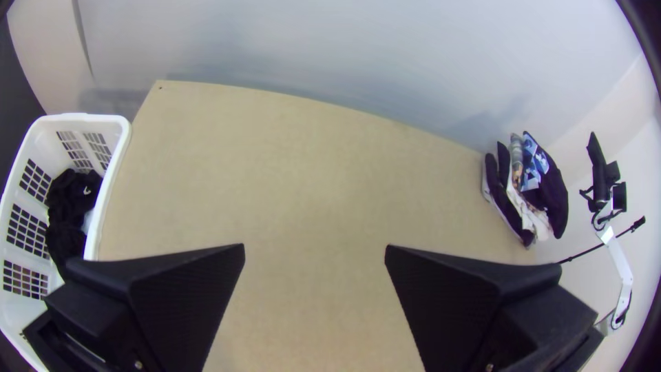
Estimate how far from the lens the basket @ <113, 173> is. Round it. Relative to the camera, the basket @ <113, 173> sits at a depth of 30 centimeters.
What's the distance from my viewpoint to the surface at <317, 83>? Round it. The range from the camera to the surface at <317, 83> is 59 centimeters.
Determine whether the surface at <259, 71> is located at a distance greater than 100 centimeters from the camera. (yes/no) no
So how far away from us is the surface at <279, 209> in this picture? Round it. The surface at <279, 209> is at a depth of 38 centimeters.
